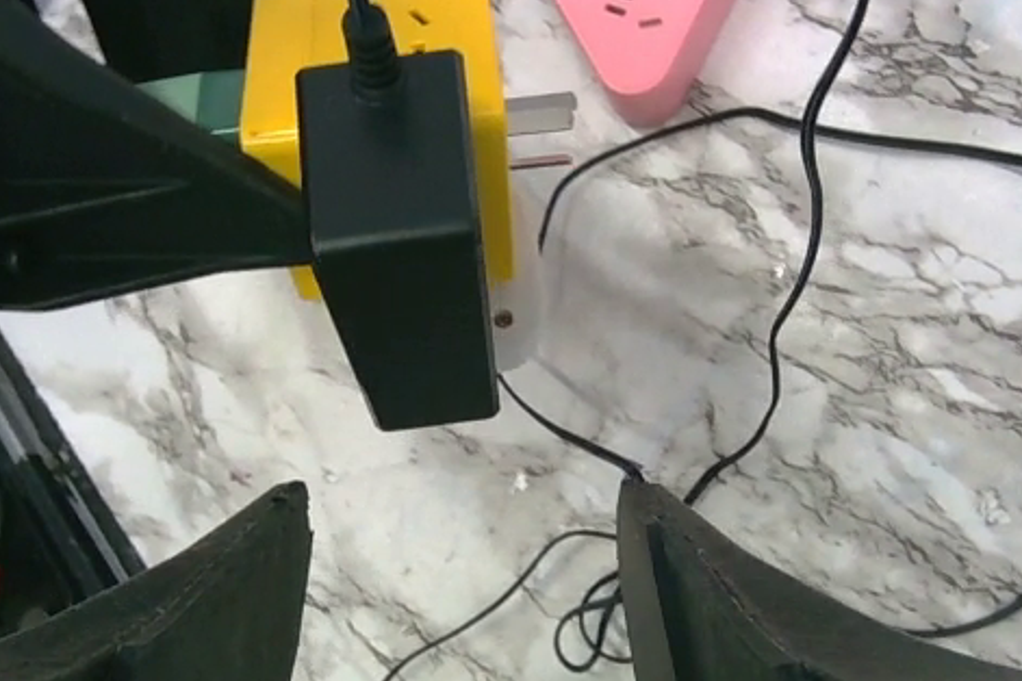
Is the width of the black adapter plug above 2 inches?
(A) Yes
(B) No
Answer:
(B)
